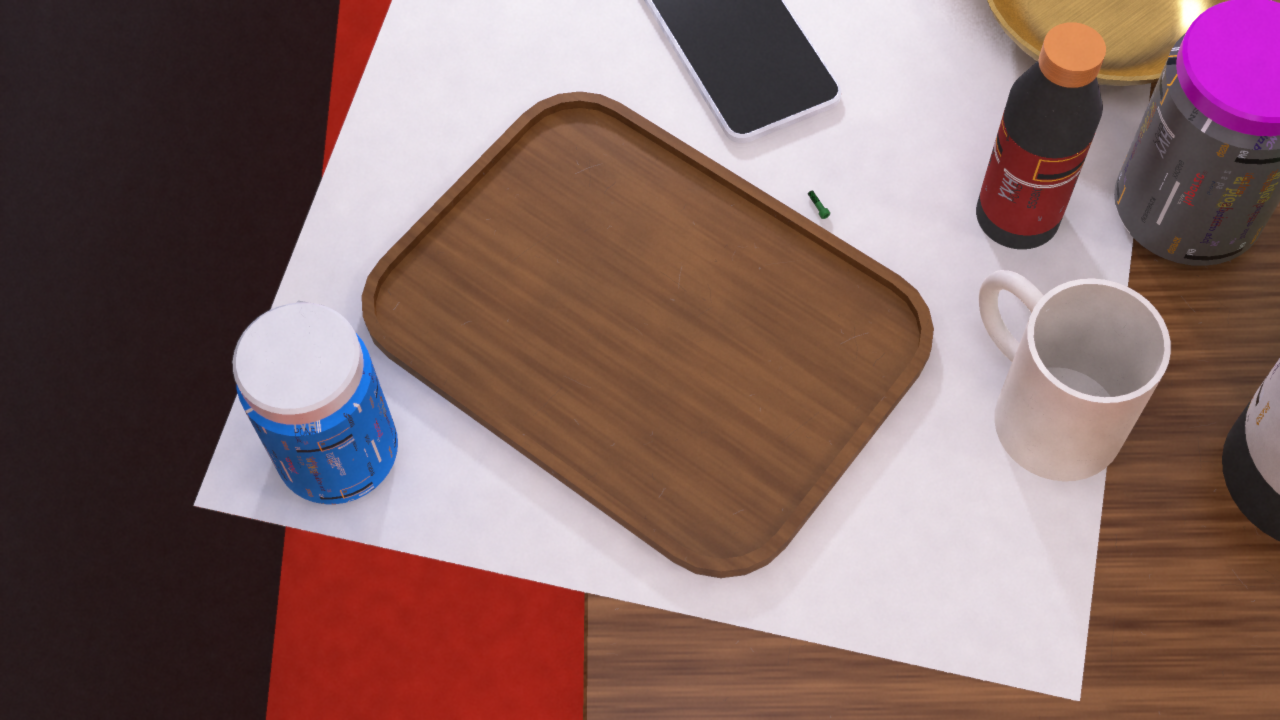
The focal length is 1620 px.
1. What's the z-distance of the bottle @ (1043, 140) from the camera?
82.3 centimeters
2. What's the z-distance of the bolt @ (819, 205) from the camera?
92.4 centimeters
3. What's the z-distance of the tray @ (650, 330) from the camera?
89.1 centimeters
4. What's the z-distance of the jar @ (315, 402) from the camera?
75.5 centimeters
